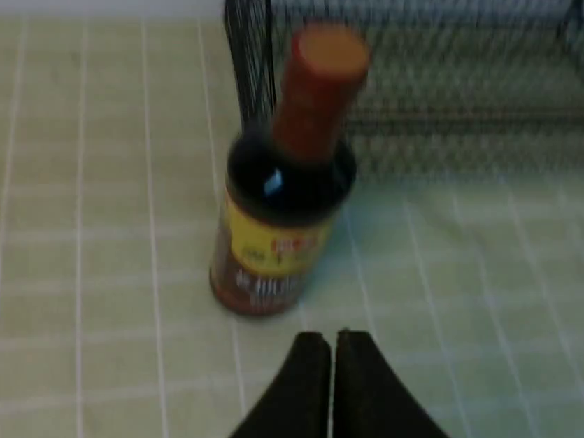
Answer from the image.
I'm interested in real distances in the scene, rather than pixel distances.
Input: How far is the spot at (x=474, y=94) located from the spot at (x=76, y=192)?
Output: 36.5 centimeters.
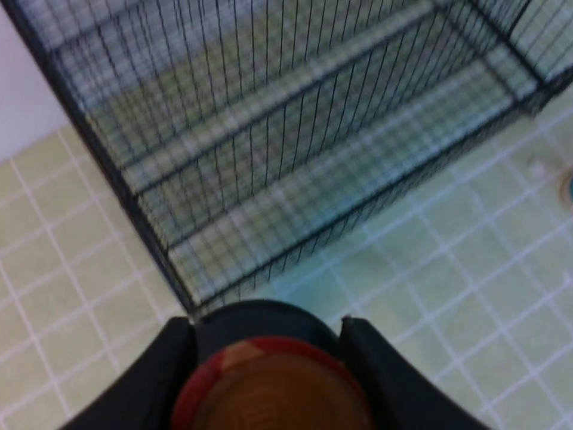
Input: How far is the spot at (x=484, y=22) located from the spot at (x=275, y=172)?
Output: 26.8 centimeters.
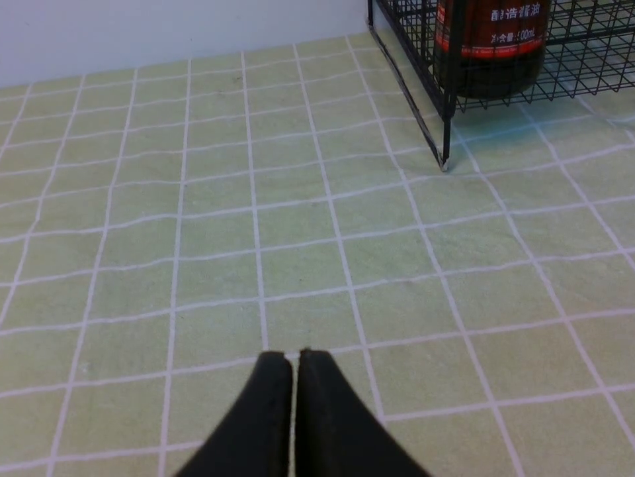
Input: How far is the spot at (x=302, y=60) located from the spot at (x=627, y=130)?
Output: 26.5 centimeters.
